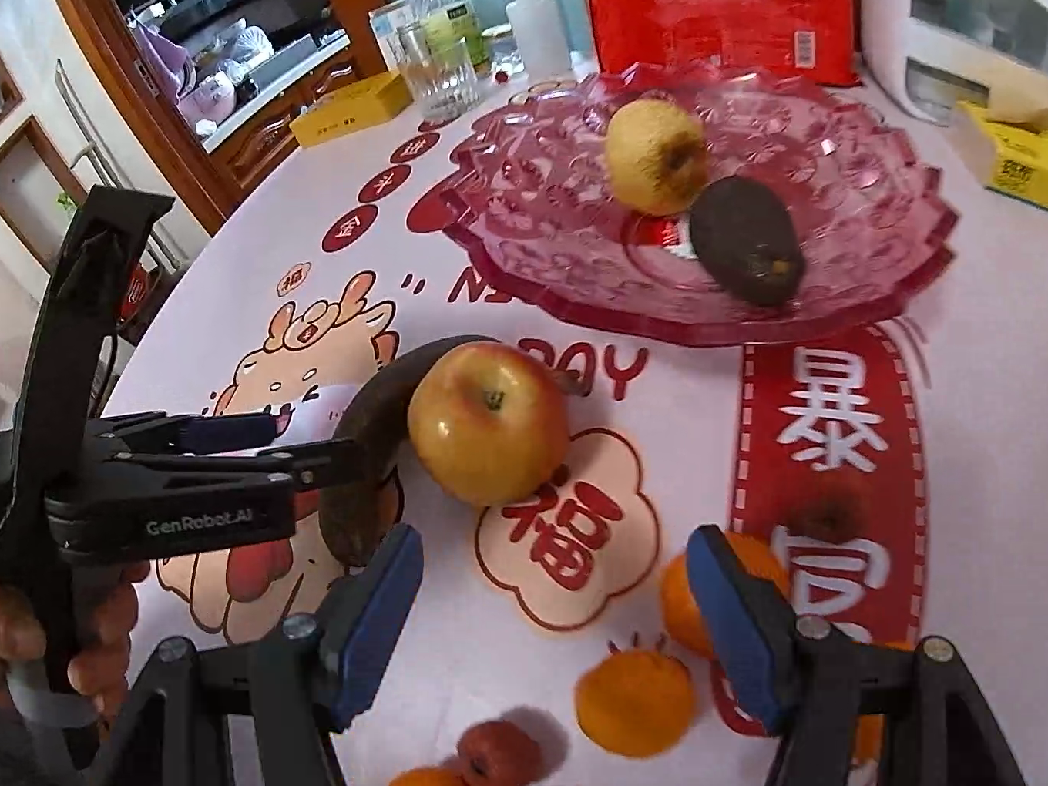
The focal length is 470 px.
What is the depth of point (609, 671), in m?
0.136
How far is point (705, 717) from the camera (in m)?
0.143
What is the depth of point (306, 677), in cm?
6.1
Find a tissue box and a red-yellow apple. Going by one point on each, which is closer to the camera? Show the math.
Tissue box: pixel (374, 101), depth ≈ 48.1 cm
Red-yellow apple: pixel (485, 417), depth ≈ 17.1 cm
Depths: 17.1 < 48.1
Answer: red-yellow apple
